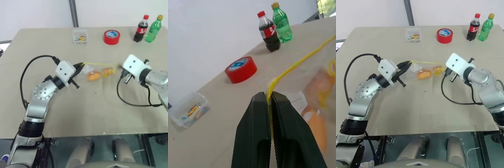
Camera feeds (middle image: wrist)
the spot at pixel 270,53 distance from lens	56.8 centimeters
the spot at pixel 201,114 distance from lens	39.1 centimeters
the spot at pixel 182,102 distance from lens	44.6 centimeters
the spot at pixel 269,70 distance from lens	44.7 centimeters
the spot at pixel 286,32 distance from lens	57.0 centimeters
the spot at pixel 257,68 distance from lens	50.0 centimeters
